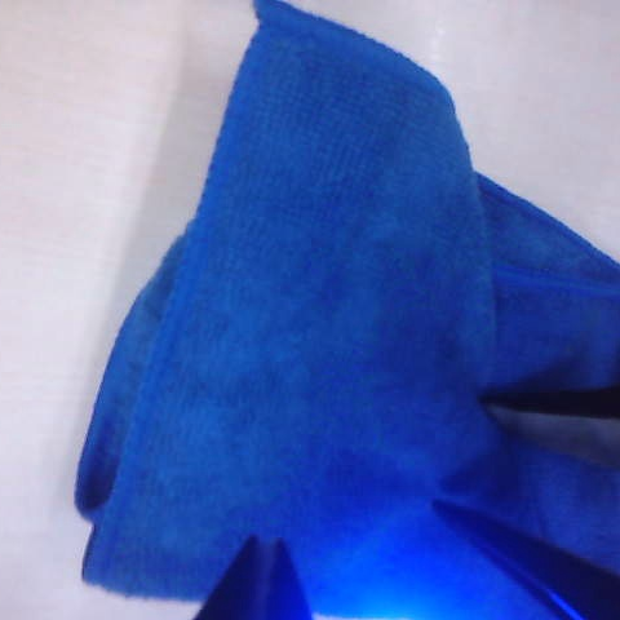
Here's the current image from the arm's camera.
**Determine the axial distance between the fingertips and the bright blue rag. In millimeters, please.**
83mm

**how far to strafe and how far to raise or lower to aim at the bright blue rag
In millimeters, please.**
Right by 18mm and up by 5mm

